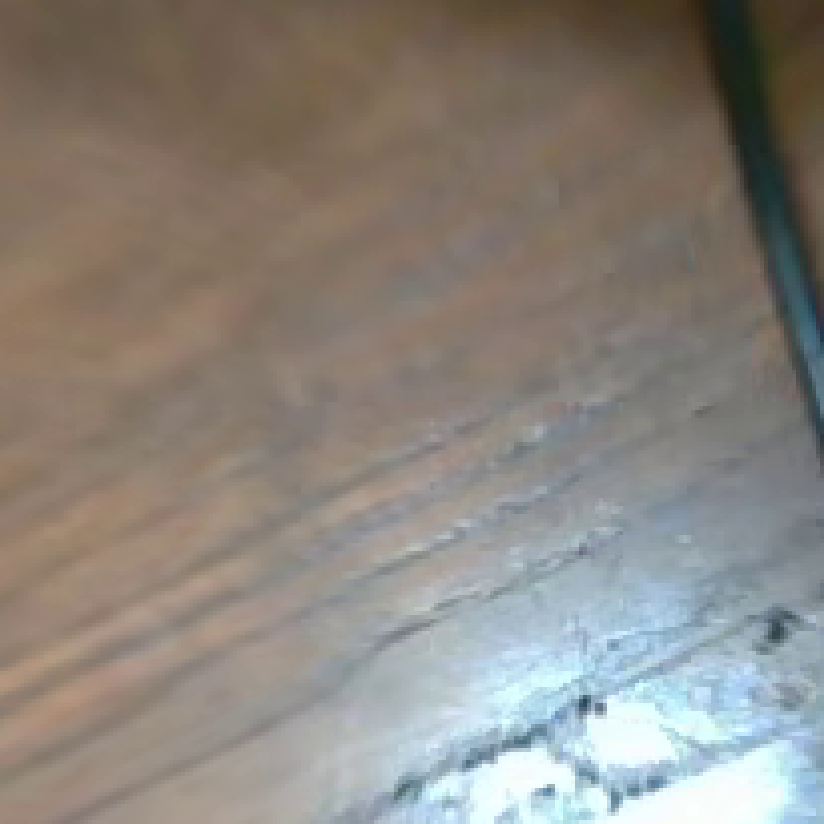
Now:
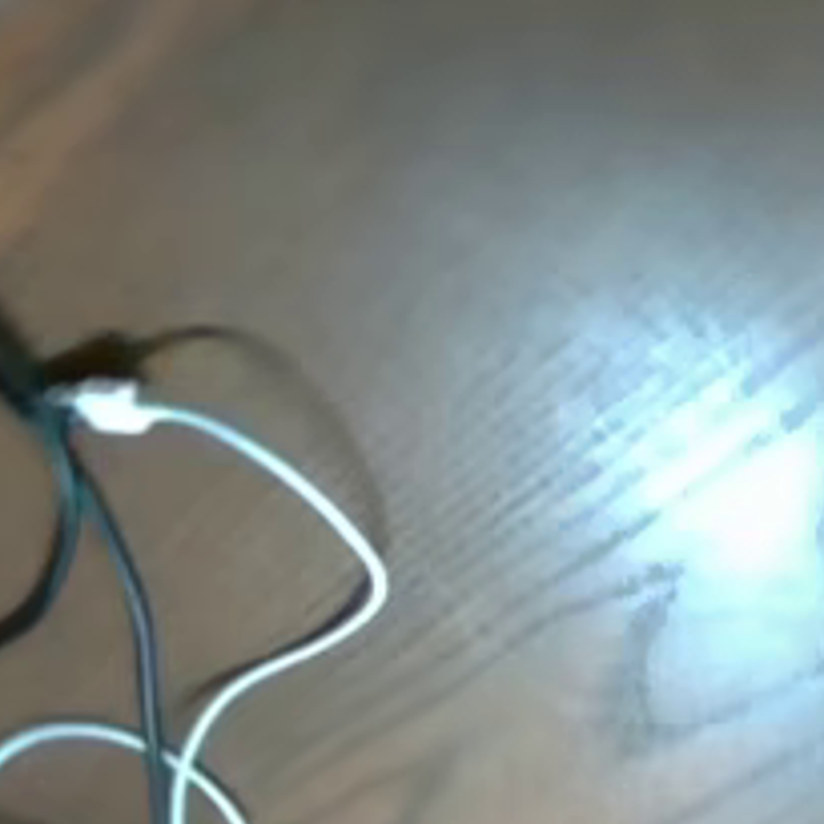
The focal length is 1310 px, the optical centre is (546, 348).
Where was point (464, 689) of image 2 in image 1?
out of view
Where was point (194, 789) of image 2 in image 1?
out of view
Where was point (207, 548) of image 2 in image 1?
out of view
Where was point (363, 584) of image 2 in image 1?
out of view
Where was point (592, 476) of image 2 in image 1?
out of view
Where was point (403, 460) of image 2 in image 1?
out of view
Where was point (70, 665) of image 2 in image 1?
out of view
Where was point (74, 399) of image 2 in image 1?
out of view
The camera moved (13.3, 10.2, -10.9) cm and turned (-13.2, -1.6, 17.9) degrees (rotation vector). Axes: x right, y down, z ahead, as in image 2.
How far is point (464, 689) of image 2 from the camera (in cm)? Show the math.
Match in image 1: out of view, so can't triangulate
Estimated depth ≈ 36.7 cm
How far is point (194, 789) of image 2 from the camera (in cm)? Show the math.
Match in image 1: out of view, so can't triangulate
Estimated depth ≈ 38.9 cm
